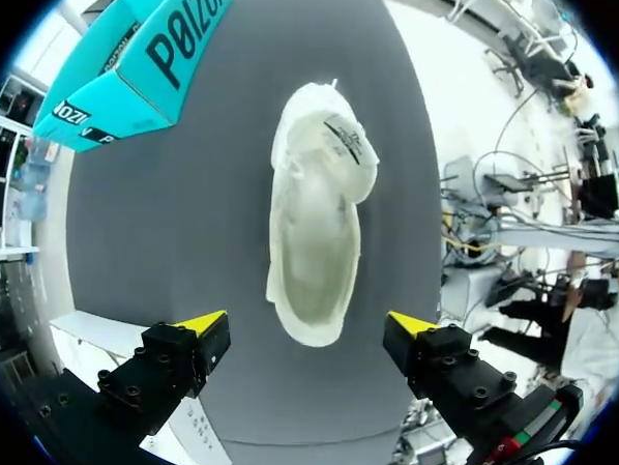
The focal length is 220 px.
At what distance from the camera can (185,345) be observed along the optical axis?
0.065 meters

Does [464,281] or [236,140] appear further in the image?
[464,281]

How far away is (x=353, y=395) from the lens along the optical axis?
0.277m

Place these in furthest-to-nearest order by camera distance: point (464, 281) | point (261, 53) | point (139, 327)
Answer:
point (464, 281) > point (261, 53) > point (139, 327)

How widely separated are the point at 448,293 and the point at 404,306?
0.866 m

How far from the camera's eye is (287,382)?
0.268 meters

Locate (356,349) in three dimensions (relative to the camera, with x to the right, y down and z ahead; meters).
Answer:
(0.068, 0.168, 0.277)

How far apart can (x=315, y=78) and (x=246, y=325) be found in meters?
0.371

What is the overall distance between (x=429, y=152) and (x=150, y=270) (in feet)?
1.492

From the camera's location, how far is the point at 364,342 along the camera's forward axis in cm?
27.8

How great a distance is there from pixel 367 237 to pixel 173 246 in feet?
0.865

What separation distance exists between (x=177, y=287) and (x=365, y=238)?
0.873 feet

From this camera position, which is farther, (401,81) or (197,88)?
(401,81)

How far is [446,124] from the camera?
3.605ft

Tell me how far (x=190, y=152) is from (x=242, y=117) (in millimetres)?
88

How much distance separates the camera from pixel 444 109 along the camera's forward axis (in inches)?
43.44

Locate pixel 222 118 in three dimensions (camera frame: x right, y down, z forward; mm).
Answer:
(-124, -162, 263)

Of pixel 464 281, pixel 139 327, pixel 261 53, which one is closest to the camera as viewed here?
pixel 139 327

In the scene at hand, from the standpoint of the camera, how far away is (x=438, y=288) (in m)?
0.289

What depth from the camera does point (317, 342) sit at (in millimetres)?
158

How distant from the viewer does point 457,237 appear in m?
0.918

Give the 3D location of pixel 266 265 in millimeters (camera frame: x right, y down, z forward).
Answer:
(-54, 41, 267)

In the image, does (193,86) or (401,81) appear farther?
(401,81)
